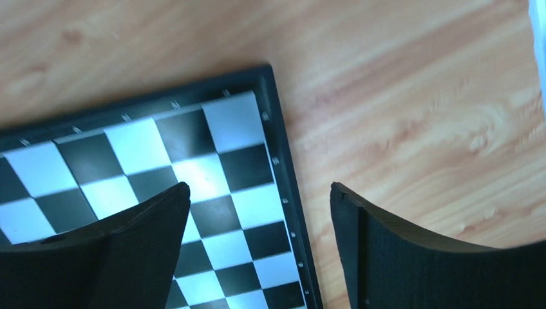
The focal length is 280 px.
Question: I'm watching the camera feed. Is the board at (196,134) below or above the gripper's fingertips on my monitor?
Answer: above

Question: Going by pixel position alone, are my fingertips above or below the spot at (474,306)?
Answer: above

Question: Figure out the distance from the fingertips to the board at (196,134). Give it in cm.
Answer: about 5.9 cm

